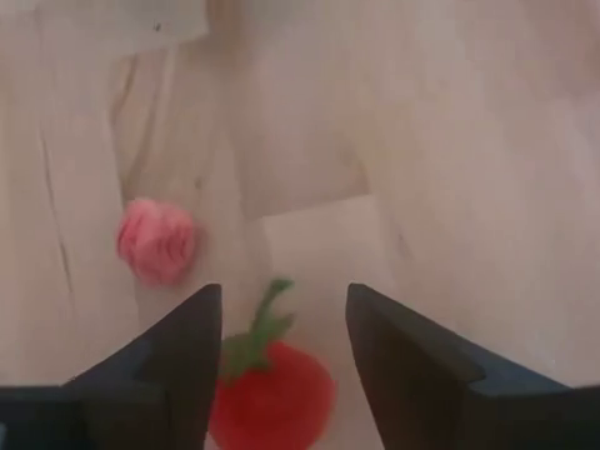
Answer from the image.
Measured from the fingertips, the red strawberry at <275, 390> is 1.4in away.
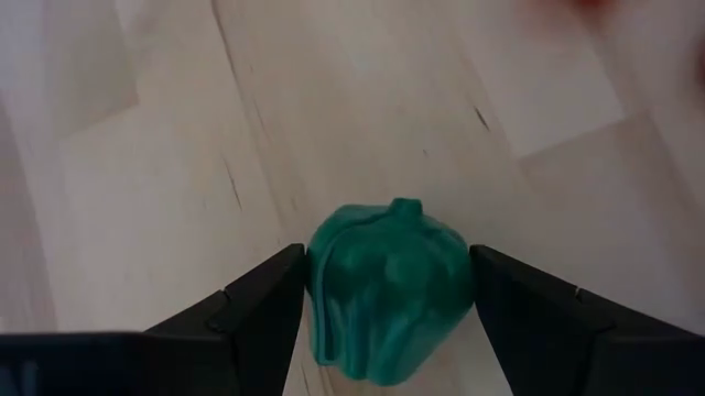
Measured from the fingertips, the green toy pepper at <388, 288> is 0.6in away.
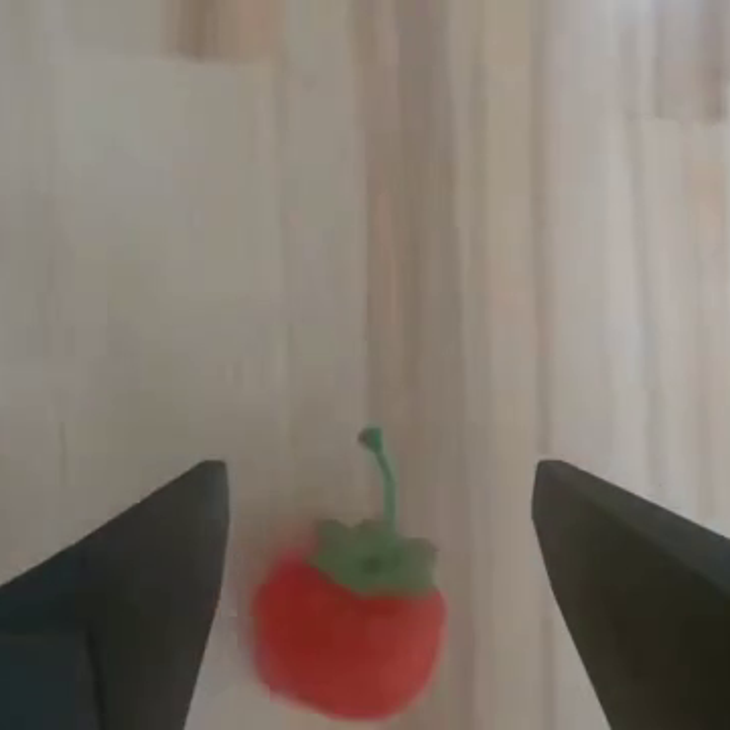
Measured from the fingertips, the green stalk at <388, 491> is 2.1in away.
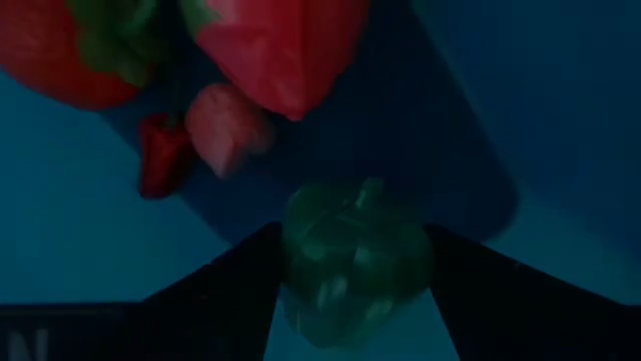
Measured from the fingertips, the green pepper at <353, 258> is 1.0in away.
